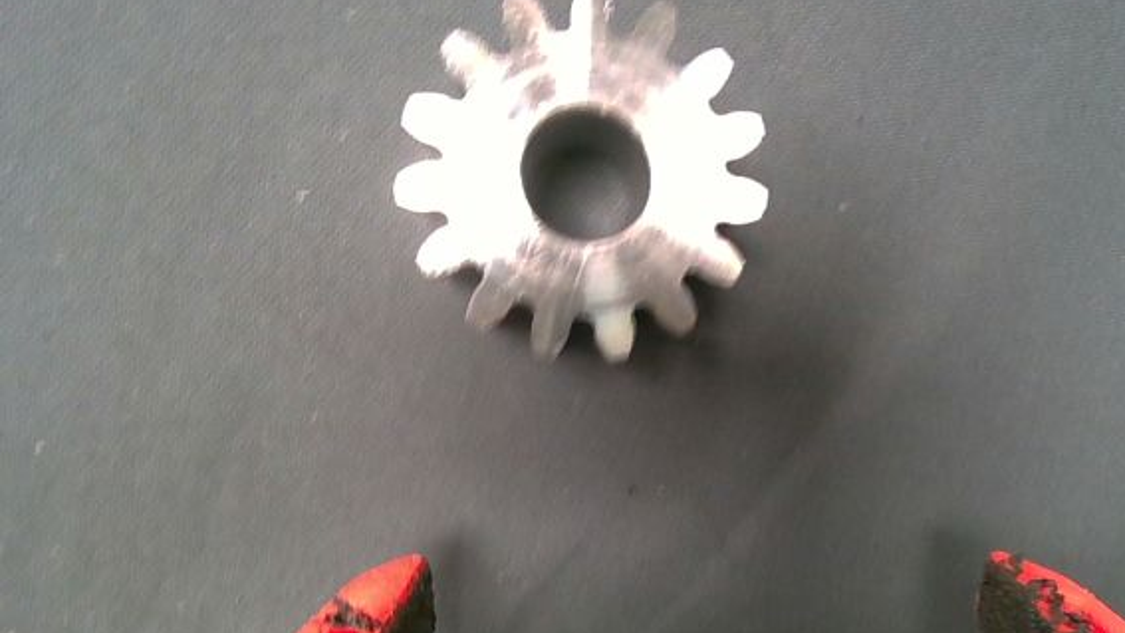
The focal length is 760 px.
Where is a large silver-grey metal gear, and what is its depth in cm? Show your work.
Location: (584, 72)
Endpoints: (519, 302), (660, 2)
Apparent size = sqrt((660 - 519)^2 + (302 - 2)^2) = 331 px
Real size ≈ 4.2 cm
Depth = focal length * real size / apparent size = 760 * 4.2 / 331 = 9.6 cm
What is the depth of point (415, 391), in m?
0.11
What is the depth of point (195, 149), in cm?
10.3
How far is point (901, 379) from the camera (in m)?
0.12
